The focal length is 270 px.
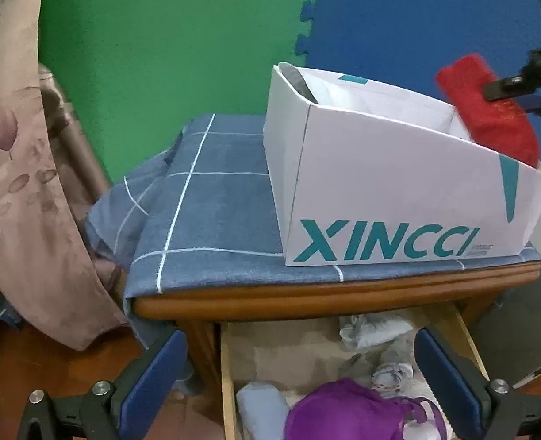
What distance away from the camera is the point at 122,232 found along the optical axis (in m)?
0.457

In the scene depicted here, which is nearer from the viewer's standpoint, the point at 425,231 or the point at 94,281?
the point at 425,231

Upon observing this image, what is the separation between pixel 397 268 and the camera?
0.199m

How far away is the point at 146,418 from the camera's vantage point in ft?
0.215

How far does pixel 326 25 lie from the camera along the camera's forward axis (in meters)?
0.426

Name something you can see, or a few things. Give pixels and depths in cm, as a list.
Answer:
- blue checked cloth [197, 206]: 24.4 cm
- open wooden drawer [232, 414]: 23.2 cm
- purple bra [343, 431]: 20.8 cm

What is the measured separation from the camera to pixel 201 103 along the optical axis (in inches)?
20.65

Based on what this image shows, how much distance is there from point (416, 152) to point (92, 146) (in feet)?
2.200

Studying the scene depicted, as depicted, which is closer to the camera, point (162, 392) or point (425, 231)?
point (162, 392)

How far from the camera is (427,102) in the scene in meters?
0.329

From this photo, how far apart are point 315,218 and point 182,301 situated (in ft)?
0.353

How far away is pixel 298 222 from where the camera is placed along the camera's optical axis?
6.74 inches

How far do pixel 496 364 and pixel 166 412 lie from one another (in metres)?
0.706

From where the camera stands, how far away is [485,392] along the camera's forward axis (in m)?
0.049

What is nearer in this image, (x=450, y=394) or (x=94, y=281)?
(x=450, y=394)

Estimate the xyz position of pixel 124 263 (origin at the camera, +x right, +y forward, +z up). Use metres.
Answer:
(-0.290, 0.476, -0.077)

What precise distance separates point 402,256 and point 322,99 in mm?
146

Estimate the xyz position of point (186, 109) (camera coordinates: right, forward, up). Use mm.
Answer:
(-180, 528, 237)
